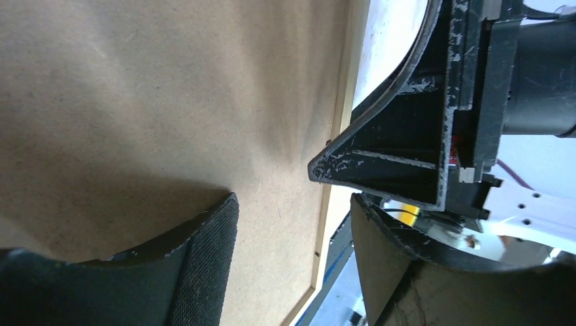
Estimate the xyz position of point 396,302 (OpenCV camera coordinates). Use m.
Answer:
(0.029, 0.039, 0.082)

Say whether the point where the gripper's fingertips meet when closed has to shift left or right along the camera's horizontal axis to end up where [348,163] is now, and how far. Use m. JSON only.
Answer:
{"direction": "right", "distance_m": 0.033}

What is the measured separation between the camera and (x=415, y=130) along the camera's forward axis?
0.148m

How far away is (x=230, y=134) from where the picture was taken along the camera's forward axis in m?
0.137

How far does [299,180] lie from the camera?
0.213 meters

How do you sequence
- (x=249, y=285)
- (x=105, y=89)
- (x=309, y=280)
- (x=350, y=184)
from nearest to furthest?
(x=105, y=89) < (x=350, y=184) < (x=249, y=285) < (x=309, y=280)

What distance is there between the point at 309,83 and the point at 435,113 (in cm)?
7.4

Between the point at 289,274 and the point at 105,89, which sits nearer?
the point at 105,89

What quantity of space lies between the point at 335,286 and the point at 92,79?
0.452m

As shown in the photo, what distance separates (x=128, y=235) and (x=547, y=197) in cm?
43.7

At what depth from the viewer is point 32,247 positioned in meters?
0.085

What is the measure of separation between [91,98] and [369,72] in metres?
0.226

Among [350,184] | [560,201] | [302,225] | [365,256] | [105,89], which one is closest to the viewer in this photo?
[105,89]

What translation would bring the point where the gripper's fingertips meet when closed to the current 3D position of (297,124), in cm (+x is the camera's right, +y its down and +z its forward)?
(0.3, -4.3, 3.4)

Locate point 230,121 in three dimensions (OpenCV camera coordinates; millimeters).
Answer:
(-28, -19, 134)

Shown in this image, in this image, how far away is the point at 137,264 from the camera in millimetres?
61

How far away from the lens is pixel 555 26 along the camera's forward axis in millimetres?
137

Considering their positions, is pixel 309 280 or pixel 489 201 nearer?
pixel 309 280

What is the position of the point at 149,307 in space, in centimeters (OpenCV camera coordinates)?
(-3.0, 3.0, 6.0)

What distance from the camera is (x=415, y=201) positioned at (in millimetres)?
153

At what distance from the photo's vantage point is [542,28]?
0.453 feet

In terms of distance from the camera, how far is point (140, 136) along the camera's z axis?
10.1 cm

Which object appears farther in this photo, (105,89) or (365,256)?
(365,256)

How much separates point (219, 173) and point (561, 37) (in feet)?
0.556

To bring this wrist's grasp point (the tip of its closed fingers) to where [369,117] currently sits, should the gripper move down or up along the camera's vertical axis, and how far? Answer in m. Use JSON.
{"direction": "up", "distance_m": 0.043}

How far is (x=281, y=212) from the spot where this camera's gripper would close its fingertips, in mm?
58

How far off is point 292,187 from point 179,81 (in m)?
0.117
